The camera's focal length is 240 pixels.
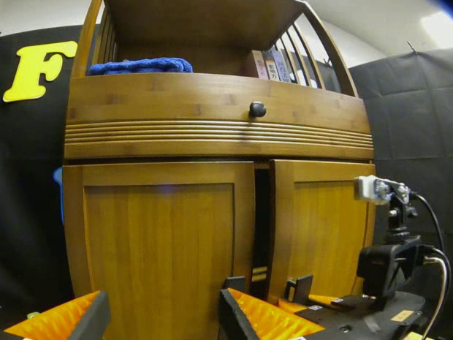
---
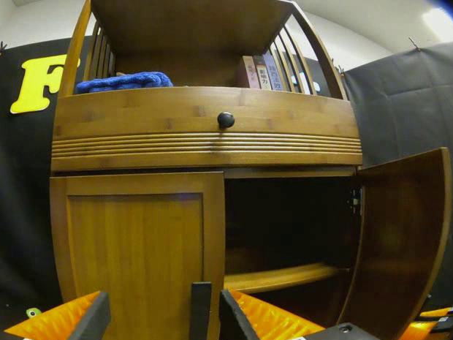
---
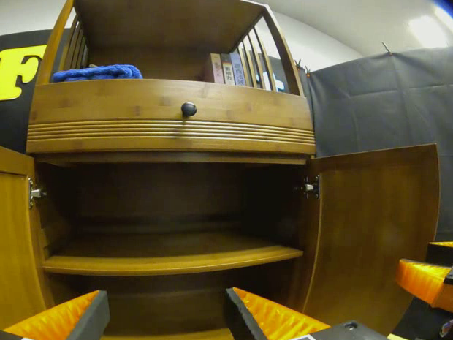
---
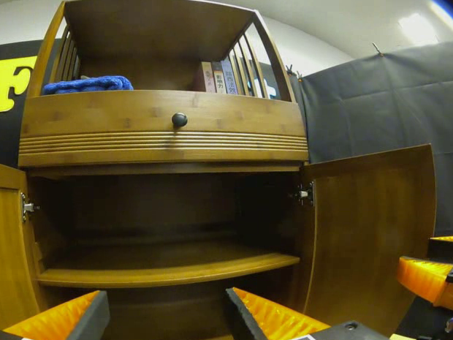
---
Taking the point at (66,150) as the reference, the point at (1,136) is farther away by 7.2 cm.
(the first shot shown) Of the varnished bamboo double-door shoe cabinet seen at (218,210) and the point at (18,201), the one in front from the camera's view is the varnished bamboo double-door shoe cabinet seen at (218,210).
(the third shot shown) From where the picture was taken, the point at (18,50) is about 20.3 cm away.
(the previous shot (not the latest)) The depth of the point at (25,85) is 21.2 cm.
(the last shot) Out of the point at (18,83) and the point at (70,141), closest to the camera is the point at (70,141).
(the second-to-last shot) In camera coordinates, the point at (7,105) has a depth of 19.9 cm.
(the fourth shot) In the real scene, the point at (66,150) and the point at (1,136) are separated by 20.1 cm, point to point.
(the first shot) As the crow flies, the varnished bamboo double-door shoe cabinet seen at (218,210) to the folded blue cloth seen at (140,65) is 30.4 cm.
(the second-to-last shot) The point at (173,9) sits 19.1 cm from the camera.
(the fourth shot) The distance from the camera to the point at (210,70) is 26.5 cm.
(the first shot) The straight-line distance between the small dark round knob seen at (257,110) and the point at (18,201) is 76.5 cm.
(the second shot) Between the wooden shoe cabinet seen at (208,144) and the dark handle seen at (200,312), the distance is 28.9 cm.
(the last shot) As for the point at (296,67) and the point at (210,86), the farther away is the point at (296,67).
